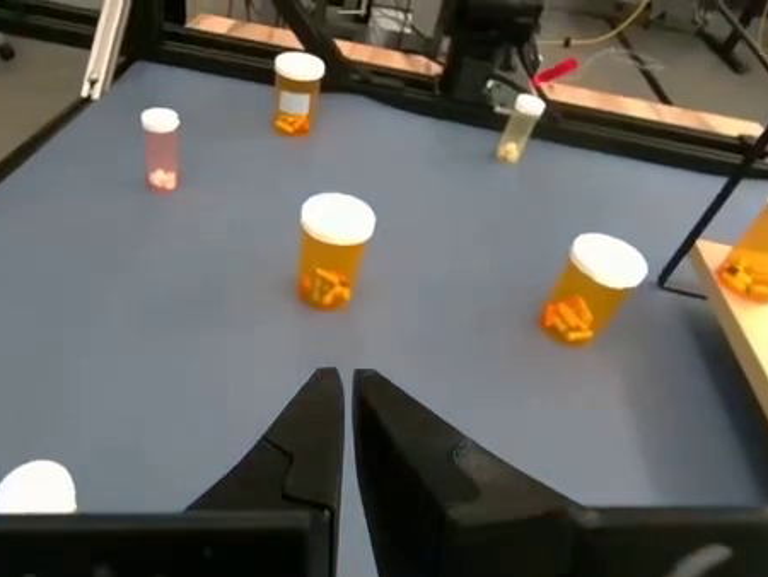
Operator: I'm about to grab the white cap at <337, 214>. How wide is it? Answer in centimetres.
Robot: 4.5 centimetres
